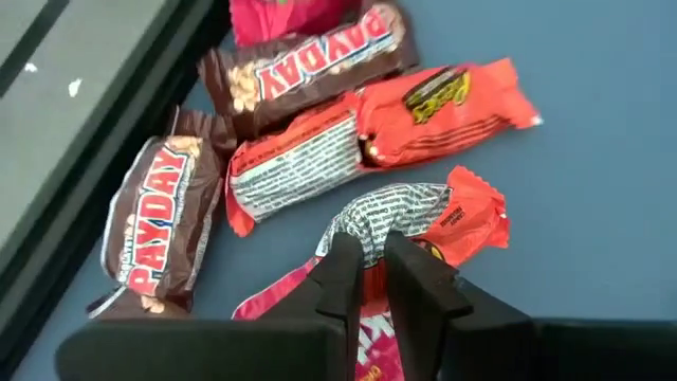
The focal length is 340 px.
### Any idea how wide the orange candy wrapper at [434, 110] is in cm? Digits only.
3.4

